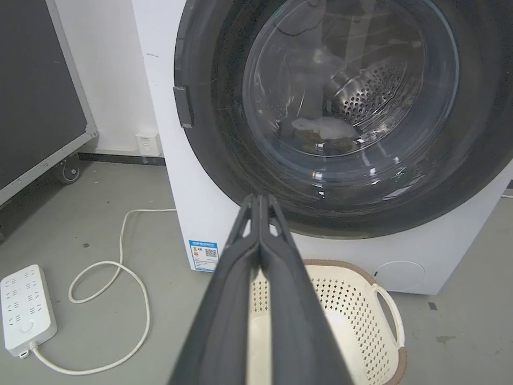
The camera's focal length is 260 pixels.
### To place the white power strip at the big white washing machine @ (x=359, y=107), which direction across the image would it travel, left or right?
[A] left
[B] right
[B]

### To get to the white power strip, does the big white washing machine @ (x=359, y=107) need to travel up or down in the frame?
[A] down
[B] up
[A]

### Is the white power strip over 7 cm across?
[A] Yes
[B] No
[A]

